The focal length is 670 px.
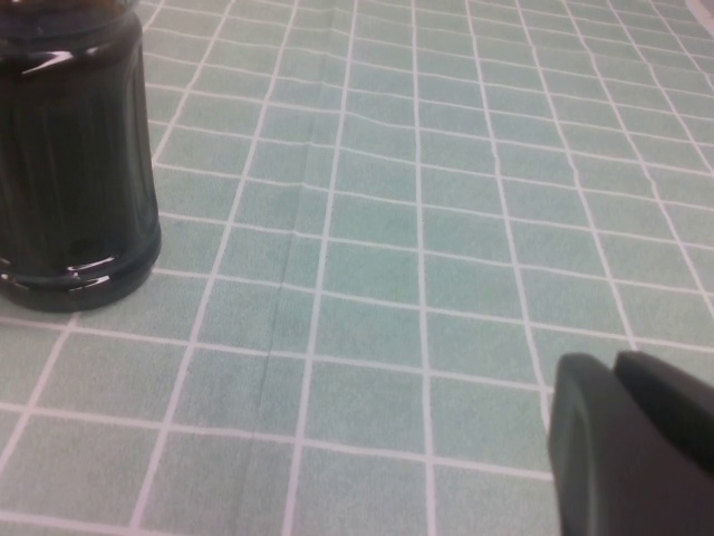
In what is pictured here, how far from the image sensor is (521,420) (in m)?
0.296

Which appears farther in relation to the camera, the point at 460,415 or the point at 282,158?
the point at 282,158

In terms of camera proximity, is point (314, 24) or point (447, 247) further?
point (314, 24)

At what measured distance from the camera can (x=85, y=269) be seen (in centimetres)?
28.7

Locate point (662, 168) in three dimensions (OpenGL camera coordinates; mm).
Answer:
(218, 81, -485)

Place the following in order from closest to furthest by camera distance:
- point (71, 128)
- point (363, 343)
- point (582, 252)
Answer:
point (71, 128)
point (363, 343)
point (582, 252)

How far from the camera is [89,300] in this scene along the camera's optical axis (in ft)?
0.974

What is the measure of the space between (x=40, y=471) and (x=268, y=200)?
194 millimetres

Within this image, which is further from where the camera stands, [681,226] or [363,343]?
[681,226]

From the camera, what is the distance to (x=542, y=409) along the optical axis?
303mm

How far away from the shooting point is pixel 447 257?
0.373 m

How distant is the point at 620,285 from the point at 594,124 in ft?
0.621

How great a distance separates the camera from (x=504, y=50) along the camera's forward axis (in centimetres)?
60.1

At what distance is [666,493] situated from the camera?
0.077m

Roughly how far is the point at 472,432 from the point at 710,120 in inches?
16.24

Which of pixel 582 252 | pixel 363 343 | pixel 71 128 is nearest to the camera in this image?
pixel 71 128

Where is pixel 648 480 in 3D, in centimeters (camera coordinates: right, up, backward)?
(3.4, -2.3, -7.9)

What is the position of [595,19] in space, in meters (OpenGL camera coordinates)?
(0.245, 0.268, -0.696)

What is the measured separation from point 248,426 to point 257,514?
3.8 cm

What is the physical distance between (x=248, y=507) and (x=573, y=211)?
0.925 feet

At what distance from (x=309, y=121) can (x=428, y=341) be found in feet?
0.678

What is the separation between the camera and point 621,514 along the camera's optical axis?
0.236 feet

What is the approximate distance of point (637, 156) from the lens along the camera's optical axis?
49.2 centimetres
